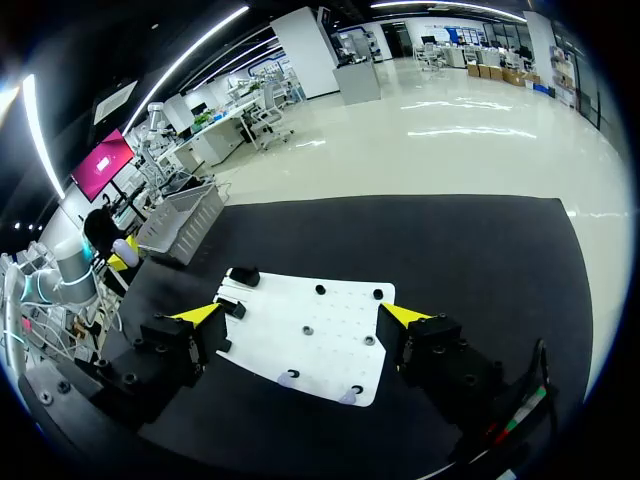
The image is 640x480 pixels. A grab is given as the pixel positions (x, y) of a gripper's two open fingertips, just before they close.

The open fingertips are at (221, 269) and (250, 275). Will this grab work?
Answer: No

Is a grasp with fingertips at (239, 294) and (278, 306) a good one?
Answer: No

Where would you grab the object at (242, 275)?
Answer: [[245, 296], [252, 265]]

